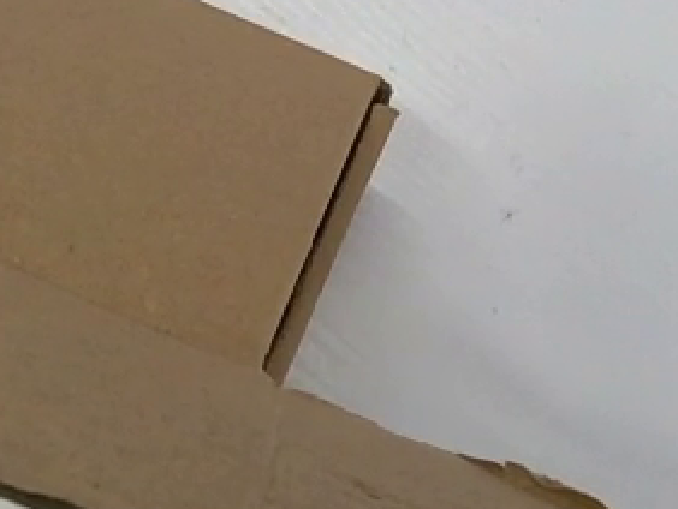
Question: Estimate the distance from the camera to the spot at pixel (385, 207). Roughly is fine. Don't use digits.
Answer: twenty-three centimetres

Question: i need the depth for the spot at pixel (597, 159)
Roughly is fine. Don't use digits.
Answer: twenty-four centimetres

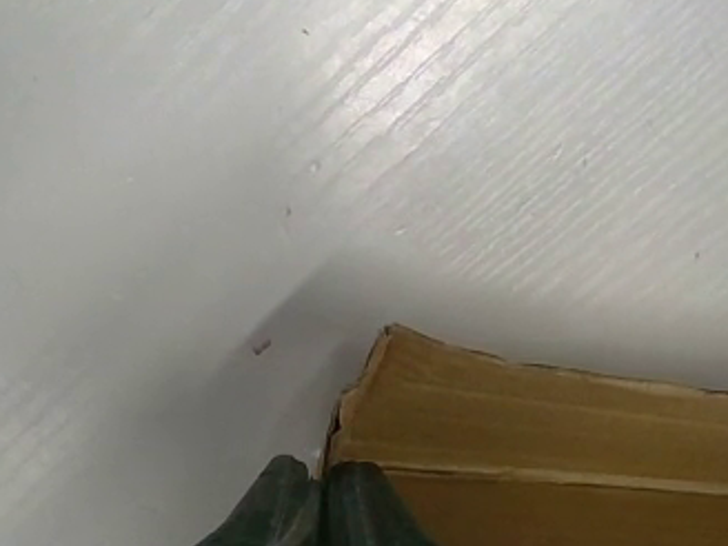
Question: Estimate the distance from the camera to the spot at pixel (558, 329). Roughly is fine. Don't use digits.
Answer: eighteen centimetres

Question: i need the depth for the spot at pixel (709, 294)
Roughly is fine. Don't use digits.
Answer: eighteen centimetres

